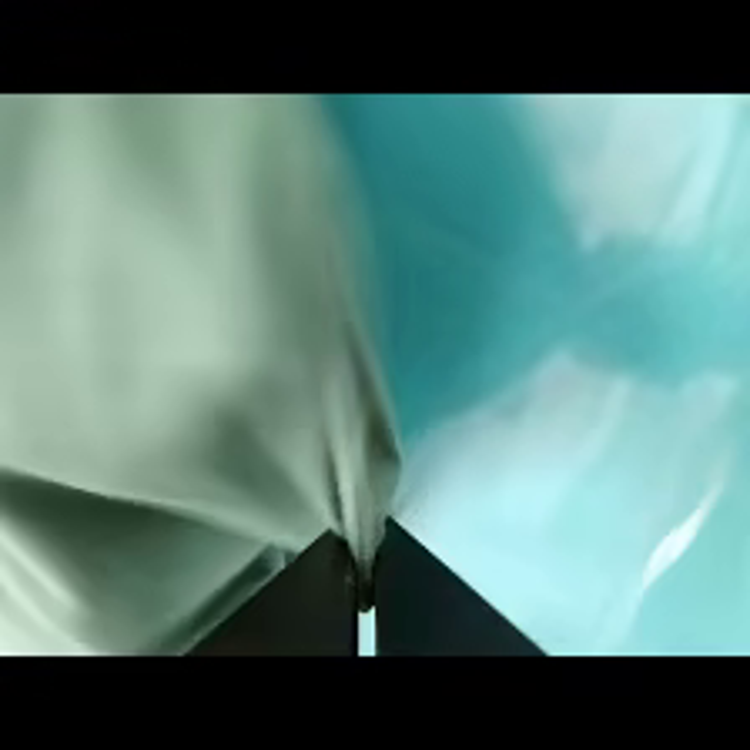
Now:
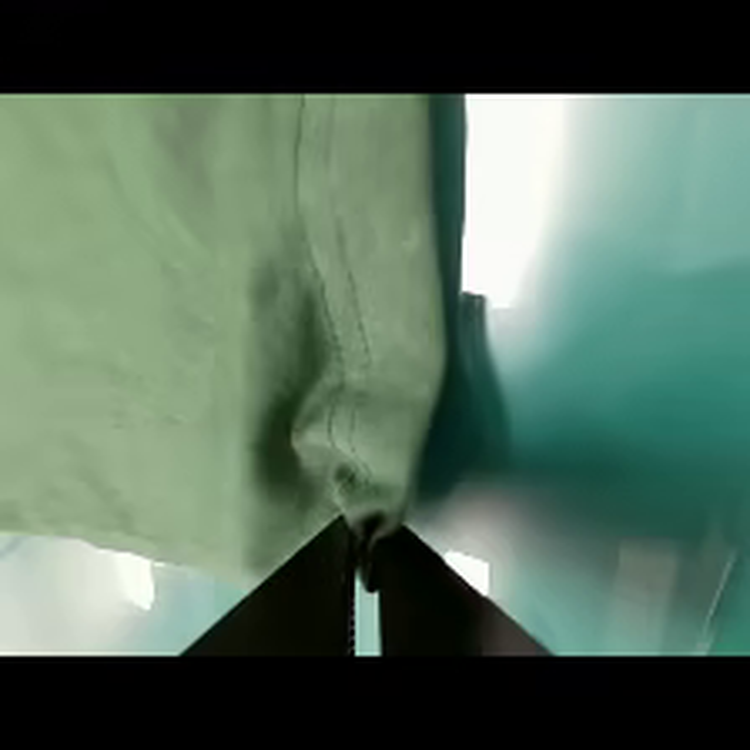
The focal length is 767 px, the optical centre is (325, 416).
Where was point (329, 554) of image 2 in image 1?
on the gripper
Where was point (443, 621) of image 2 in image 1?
on the gripper
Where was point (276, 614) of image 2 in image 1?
on the gripper
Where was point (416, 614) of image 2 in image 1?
on the gripper
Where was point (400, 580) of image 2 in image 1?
on the gripper
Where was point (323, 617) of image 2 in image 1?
on the gripper
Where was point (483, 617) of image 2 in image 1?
on the gripper
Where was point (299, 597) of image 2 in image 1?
on the gripper
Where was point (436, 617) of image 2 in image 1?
on the gripper
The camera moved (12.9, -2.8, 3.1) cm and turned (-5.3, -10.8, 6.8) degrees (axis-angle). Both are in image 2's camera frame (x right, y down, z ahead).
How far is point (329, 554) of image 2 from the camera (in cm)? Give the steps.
In image 1: it moves with the camera, so can't triangulate
Depth by eye ~ 14.2 cm
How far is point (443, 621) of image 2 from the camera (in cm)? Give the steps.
In image 1: it moves with the camera, so can't triangulate
Depth by eye ~ 11.3 cm
